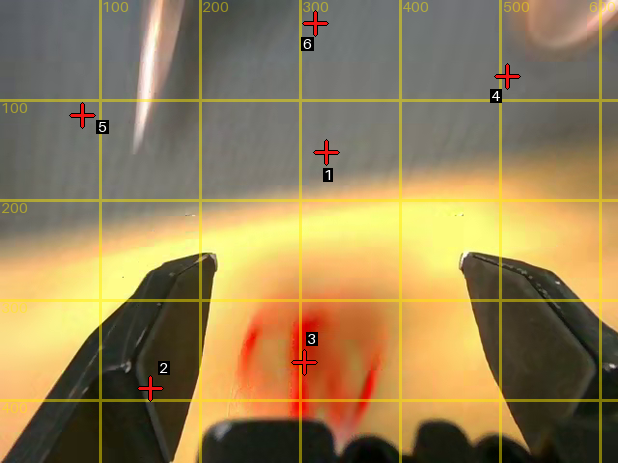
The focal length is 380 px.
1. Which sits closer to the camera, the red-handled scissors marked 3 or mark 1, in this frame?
red-handled scissors marked 3
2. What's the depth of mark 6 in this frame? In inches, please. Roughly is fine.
9
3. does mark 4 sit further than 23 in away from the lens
No.
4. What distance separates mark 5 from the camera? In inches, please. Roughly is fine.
10
